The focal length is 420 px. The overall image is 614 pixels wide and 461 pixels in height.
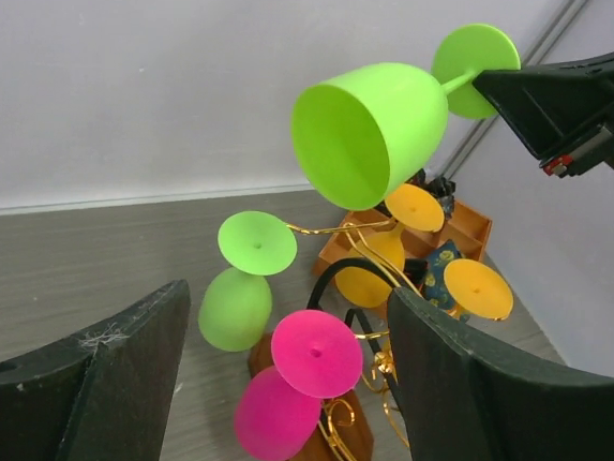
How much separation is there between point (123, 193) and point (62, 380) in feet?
2.315

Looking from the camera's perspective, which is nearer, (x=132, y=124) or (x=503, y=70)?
(x=503, y=70)

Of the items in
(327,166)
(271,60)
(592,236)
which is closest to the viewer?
(327,166)

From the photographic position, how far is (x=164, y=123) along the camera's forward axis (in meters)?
0.637

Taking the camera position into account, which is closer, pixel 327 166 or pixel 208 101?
pixel 327 166

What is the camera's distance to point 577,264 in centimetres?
79.7

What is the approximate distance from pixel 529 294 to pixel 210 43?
78.0 cm

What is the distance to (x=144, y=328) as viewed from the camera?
0.100m

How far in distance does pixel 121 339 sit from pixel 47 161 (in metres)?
0.634

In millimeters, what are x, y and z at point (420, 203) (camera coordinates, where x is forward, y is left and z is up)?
(506, -135, 32)

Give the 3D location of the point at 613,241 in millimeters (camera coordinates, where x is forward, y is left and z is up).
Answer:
(741, -535, -20)

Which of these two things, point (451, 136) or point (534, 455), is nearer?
point (534, 455)

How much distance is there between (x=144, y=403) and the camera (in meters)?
0.101

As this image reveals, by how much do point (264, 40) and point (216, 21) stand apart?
0.073m

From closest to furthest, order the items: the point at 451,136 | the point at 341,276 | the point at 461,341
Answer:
the point at 461,341, the point at 341,276, the point at 451,136

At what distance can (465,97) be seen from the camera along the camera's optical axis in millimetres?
351

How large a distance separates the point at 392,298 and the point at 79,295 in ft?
1.834

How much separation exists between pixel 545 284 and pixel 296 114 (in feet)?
2.576

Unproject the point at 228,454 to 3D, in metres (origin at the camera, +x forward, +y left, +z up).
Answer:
(0.504, 0.097, -0.276)

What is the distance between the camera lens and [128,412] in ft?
0.300

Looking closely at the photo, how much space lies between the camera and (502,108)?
0.330m

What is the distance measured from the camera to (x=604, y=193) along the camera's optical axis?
2.449ft

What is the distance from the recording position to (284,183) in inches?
33.37
